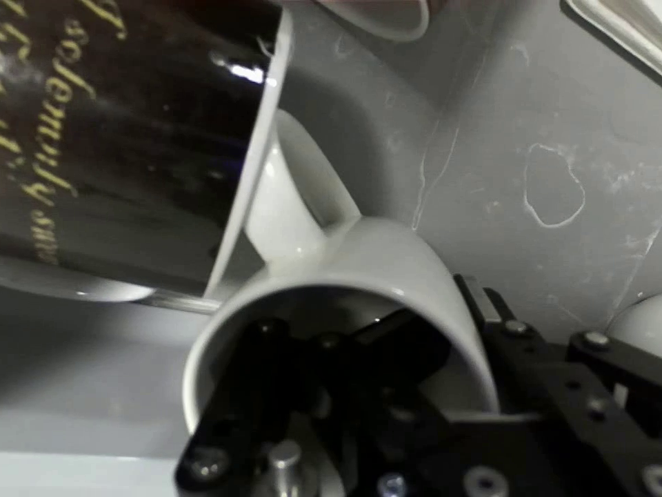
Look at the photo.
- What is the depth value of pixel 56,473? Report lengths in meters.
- 0.146 m.
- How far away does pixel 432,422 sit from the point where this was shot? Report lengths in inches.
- Roughly 3.4 in.
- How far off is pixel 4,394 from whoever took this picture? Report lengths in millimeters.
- The depth is 156 mm.
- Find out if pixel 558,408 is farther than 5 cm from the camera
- yep
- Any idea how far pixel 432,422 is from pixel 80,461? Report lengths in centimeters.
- Close to 11.8 cm.
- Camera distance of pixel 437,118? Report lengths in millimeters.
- 208 mm or so.
